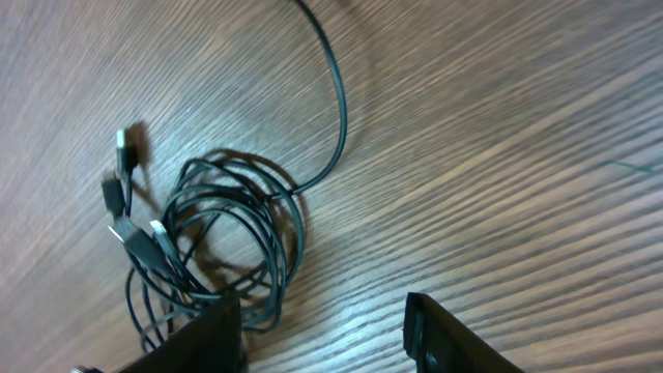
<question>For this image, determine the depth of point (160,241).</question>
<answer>22.3cm</answer>
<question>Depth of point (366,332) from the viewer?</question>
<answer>21.5cm</answer>
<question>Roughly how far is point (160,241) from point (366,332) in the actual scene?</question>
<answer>14.8cm</answer>
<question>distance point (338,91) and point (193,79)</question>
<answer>9.1cm</answer>
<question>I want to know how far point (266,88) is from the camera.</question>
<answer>18.5cm</answer>
